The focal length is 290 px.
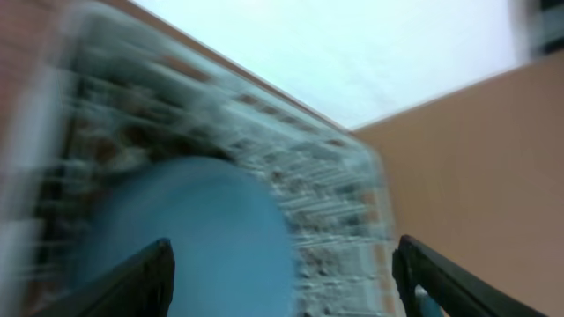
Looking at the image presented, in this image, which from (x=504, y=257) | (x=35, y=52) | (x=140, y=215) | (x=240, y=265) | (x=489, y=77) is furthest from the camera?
(x=489, y=77)

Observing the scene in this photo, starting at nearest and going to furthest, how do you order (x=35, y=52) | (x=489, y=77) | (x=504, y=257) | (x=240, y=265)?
(x=240, y=265) < (x=35, y=52) < (x=504, y=257) < (x=489, y=77)

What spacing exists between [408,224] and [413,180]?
89mm

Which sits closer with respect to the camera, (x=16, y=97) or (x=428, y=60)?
(x=16, y=97)

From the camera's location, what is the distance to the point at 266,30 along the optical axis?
409 mm

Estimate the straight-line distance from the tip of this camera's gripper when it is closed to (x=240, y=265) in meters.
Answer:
0.150

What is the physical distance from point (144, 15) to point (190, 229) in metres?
0.299

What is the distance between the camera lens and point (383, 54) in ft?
1.531

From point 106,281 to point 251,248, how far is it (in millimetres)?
182

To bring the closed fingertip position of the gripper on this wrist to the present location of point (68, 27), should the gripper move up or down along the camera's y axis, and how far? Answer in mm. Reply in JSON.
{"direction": "up", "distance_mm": 125}

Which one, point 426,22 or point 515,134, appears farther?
point 515,134

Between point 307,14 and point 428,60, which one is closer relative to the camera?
point 307,14

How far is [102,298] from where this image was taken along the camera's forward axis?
0.207 ft

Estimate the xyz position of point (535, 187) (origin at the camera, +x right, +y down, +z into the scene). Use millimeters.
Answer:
(404, 47, 447)

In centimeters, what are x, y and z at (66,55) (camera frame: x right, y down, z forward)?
(-14.1, -6.8, 18.8)

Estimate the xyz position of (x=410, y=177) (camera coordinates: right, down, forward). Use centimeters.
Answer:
(26.8, 4.1, 58.4)

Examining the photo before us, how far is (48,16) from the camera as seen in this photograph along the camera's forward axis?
28.0 centimetres

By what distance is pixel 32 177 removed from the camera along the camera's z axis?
191 mm

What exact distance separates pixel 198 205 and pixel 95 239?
0.072 metres

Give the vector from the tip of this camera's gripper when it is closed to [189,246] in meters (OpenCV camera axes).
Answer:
(-0.065, 0.029, 0.111)

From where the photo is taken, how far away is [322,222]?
0.460 m

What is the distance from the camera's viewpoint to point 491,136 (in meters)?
0.502

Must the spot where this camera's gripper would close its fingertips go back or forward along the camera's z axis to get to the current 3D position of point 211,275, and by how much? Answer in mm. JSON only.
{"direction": "forward", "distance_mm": 117}

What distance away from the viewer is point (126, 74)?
0.268 m

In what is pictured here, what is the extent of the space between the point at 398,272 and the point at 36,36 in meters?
0.353

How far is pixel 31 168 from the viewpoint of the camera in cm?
19.0

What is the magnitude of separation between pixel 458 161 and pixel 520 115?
0.390 feet
